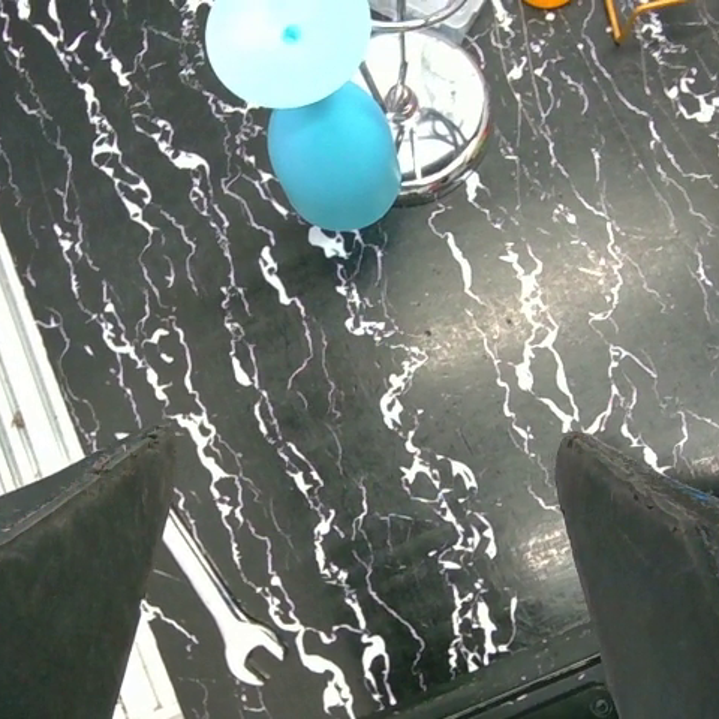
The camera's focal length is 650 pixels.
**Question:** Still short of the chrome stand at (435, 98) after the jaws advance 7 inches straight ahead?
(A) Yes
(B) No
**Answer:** (A)

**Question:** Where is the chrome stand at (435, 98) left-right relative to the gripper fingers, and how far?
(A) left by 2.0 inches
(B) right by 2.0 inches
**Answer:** (B)

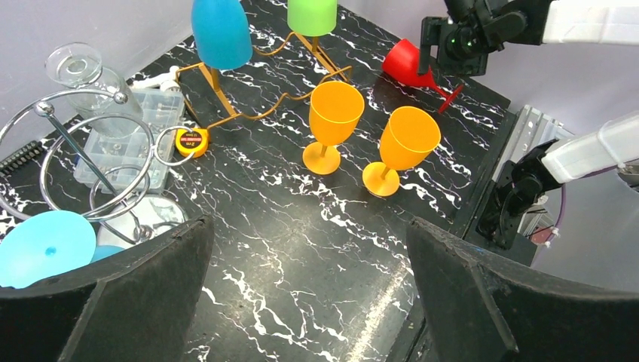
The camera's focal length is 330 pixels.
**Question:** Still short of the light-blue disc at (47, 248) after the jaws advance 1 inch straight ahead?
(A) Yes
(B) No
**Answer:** (A)

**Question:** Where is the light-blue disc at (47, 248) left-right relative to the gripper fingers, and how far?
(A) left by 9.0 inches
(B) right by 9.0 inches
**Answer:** (A)

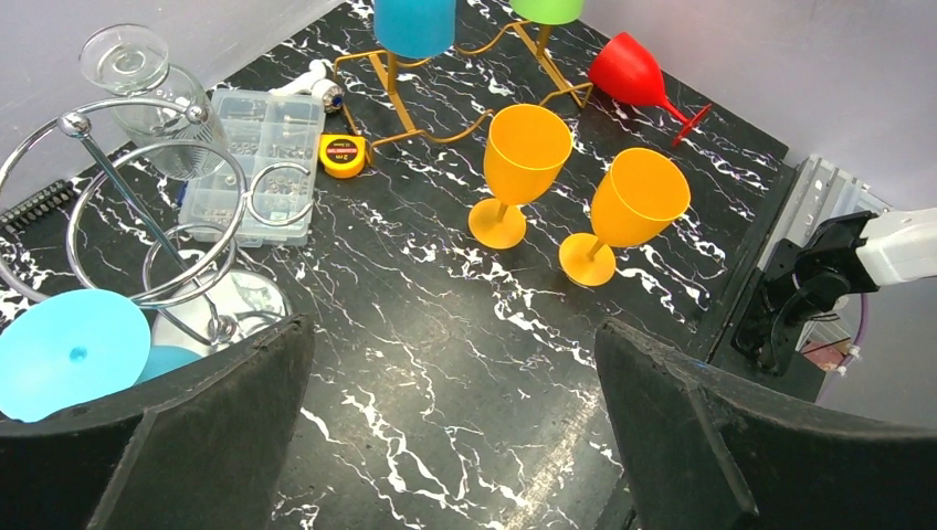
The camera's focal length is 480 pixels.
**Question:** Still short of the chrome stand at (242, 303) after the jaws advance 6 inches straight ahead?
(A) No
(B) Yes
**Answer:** (B)

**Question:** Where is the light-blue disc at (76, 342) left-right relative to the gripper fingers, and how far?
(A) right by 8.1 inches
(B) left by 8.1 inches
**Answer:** (B)

